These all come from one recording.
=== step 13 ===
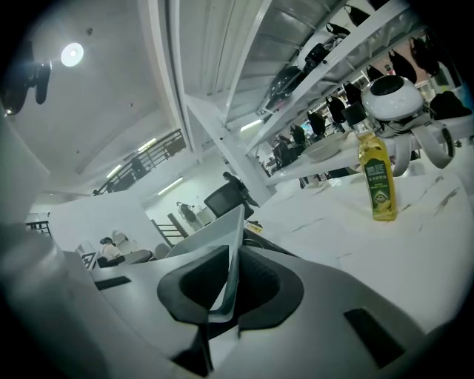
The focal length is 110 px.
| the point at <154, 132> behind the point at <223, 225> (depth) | 4.28 m |
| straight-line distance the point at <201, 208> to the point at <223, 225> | 4.66 m |
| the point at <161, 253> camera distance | 1.71 m |
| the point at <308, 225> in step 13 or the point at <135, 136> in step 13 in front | the point at <308, 225> in step 13 |
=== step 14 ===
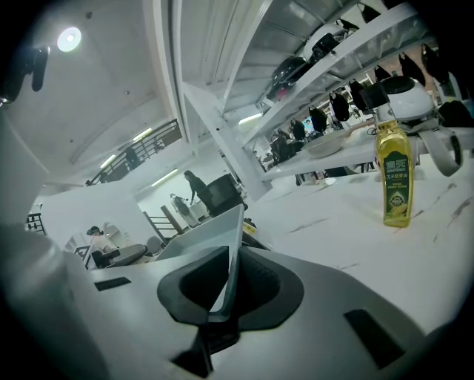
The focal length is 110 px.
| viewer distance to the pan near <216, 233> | 0.23 m |
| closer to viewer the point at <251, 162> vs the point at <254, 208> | the point at <254, 208> |
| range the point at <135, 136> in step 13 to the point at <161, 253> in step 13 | 5.70 m |
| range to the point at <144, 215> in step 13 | 1.90 m |
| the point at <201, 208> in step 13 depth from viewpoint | 4.60 m |
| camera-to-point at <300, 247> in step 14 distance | 0.20 m |
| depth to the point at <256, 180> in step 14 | 1.28 m |
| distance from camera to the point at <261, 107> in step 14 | 1.31 m |
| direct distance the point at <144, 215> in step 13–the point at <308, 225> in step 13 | 2.69 m |
